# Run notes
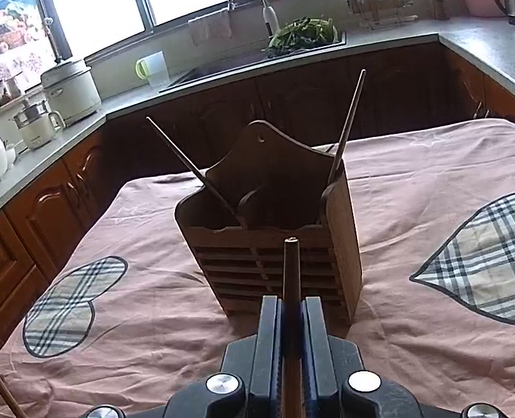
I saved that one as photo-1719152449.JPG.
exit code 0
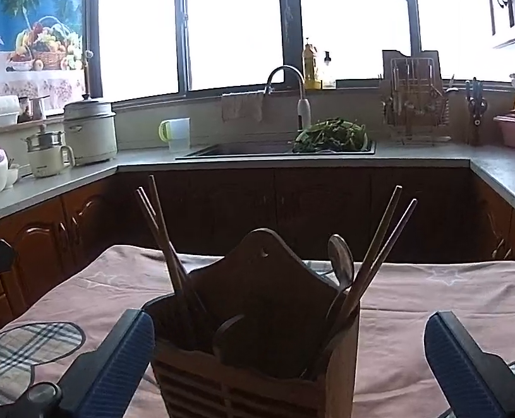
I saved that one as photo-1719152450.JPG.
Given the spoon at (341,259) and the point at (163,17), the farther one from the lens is the point at (163,17).
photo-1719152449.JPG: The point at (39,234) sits 1.2 m from the camera.
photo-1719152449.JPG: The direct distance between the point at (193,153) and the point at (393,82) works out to 0.9 m.
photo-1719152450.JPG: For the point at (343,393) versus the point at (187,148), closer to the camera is the point at (343,393).
